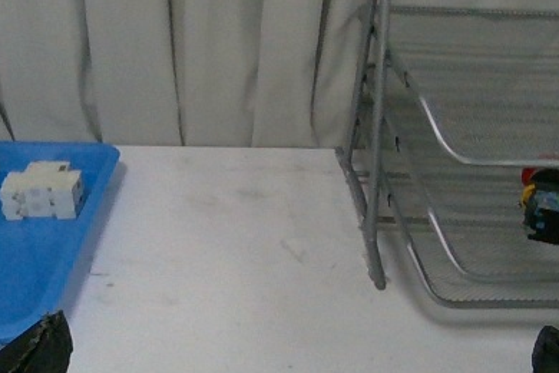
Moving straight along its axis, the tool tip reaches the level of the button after 29.9 centimeters.
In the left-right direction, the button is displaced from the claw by 23.2 centimeters right.
